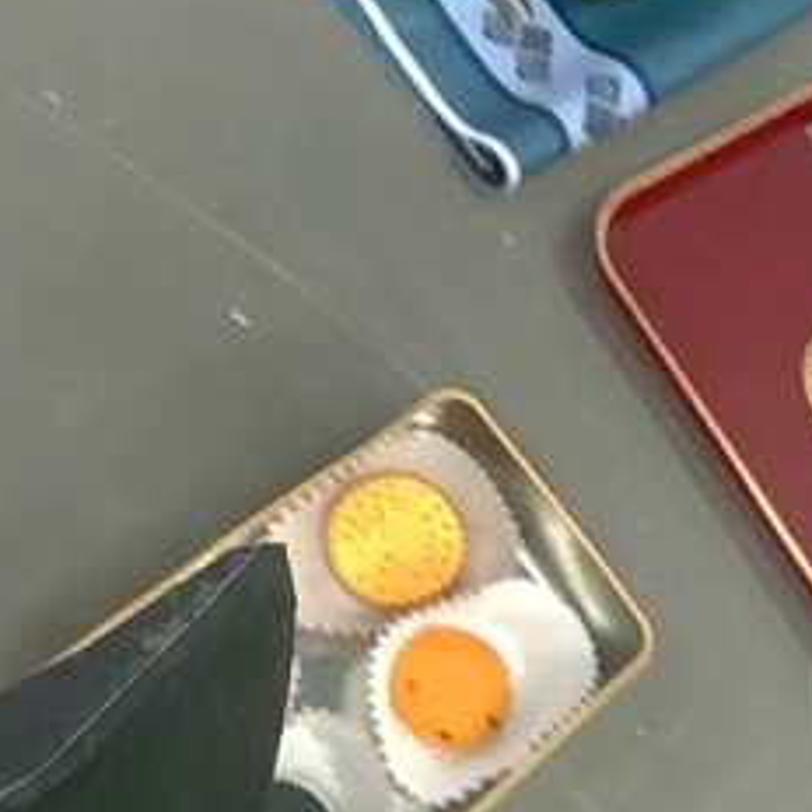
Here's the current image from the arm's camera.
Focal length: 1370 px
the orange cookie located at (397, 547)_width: 1.9 inches
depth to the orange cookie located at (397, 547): 18.8 inches
